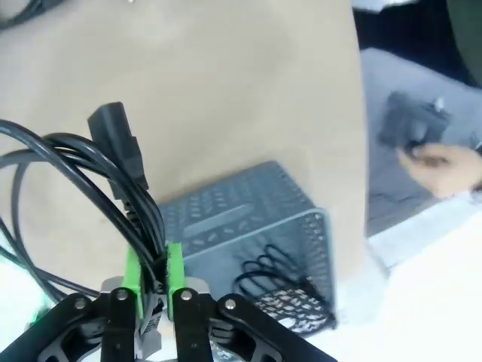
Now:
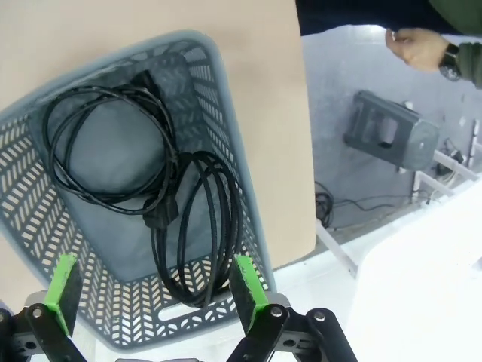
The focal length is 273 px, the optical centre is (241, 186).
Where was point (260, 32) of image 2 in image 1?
[345, 138]
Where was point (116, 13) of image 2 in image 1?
[231, 132]
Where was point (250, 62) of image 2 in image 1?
[336, 162]
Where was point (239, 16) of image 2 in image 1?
[331, 129]
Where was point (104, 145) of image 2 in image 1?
hidden
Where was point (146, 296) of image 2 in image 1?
hidden
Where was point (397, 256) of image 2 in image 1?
[426, 263]
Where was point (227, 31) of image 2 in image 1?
[322, 141]
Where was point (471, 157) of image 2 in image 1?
out of view
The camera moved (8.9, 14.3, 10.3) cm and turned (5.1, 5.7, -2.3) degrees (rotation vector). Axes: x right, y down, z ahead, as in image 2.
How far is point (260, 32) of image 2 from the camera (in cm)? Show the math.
In image 1: (345, 138)
Lens distortion: too large to triangulate
Depth by eye ≈ 27.0 cm
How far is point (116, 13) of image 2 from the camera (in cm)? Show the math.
In image 1: (231, 132)
Lens distortion: too large to triangulate
Depth by eye ≈ 22.5 cm
